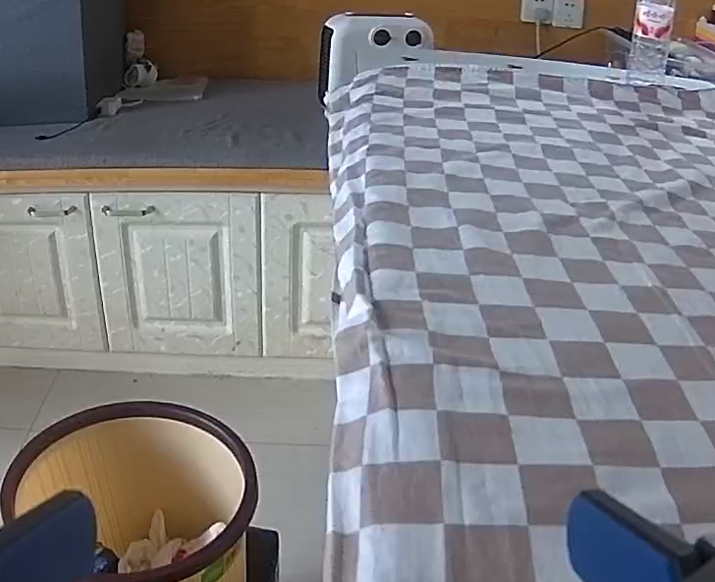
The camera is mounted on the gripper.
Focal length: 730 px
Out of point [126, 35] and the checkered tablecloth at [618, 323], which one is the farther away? point [126, 35]
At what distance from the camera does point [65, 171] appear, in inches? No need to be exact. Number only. 52
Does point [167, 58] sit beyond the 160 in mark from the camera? no
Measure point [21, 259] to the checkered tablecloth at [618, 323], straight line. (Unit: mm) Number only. 1324
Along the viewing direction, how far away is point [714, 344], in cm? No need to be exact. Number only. 45
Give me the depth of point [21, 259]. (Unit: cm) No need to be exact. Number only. 144
